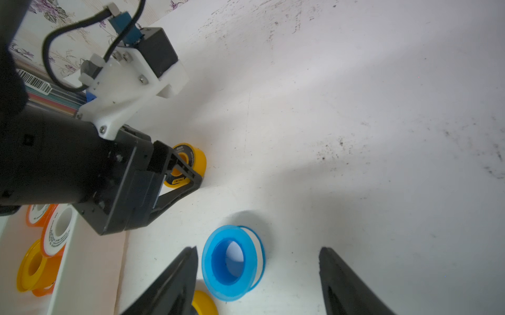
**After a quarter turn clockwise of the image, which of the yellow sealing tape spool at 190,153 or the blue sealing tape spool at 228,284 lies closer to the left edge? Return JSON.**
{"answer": "the blue sealing tape spool"}

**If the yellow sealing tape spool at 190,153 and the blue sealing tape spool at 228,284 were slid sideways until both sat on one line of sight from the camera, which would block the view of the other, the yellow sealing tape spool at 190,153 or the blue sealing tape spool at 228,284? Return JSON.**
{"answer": "the blue sealing tape spool"}

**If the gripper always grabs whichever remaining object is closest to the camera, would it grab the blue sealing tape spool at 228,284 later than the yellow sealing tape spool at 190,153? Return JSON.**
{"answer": "no"}

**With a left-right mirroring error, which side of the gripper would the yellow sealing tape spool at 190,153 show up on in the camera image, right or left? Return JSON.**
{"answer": "right"}

